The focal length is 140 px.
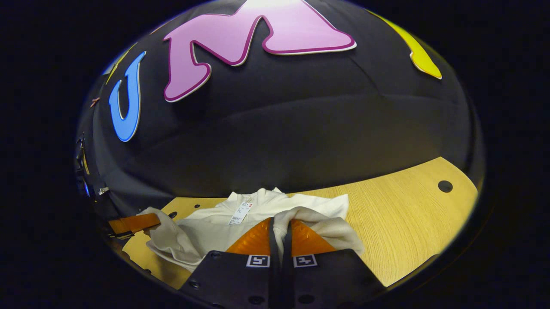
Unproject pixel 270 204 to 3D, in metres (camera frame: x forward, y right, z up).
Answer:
(0.310, -0.012, -0.126)

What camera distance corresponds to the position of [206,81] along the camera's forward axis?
176 millimetres

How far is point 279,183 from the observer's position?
0.342 meters

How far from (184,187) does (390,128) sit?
0.632 meters

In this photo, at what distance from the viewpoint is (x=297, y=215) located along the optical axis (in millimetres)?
139

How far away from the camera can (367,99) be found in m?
0.178

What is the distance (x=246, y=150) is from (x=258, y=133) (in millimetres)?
53

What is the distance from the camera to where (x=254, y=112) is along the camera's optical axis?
0.217 m

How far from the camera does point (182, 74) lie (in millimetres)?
158

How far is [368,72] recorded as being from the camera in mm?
147

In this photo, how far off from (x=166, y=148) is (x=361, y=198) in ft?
1.625

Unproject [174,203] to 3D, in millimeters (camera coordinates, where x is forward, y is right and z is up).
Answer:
(454, -447, -224)

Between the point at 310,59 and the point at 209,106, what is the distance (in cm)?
19.2

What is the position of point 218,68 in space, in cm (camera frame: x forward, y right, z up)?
(16.3, -9.4, 16.5)

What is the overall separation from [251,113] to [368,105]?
0.205 m

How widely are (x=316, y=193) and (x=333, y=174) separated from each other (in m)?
0.069

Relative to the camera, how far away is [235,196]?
1.264 ft

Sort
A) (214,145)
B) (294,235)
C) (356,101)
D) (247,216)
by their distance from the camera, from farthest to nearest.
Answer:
(247,216) > (214,145) > (356,101) > (294,235)

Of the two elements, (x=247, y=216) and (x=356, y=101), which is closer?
(x=356, y=101)

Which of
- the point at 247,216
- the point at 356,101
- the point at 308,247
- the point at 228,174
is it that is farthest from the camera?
the point at 228,174

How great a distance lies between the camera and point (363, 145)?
0.238 m

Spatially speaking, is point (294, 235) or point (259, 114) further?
point (259, 114)

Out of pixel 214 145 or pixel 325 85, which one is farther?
pixel 214 145
